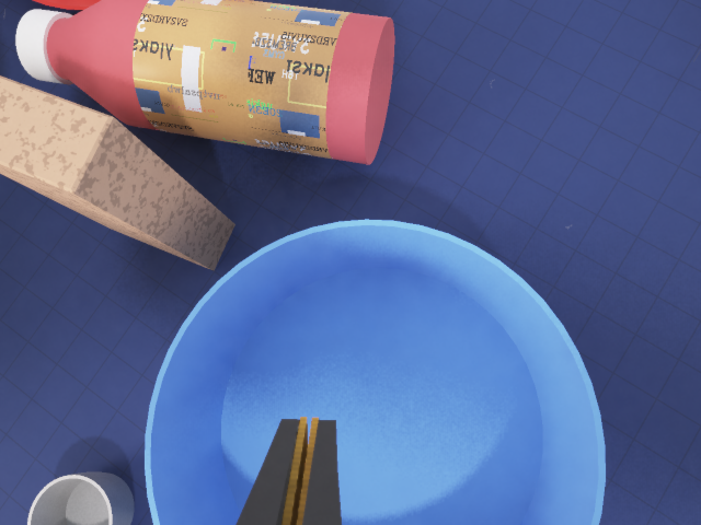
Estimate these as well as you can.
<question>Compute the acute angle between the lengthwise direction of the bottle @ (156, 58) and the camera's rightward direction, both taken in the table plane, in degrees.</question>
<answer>12°</answer>
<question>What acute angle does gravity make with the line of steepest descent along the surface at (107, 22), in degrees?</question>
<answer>87°</answer>
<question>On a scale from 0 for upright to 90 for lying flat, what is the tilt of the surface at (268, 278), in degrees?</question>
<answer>1°</answer>
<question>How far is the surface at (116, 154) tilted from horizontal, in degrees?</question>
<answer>90°</answer>
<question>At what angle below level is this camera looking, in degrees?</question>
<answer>76°</answer>
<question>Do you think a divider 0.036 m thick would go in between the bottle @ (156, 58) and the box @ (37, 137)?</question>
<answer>No</answer>
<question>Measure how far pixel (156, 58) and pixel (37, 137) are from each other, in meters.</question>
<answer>0.075 m</answer>
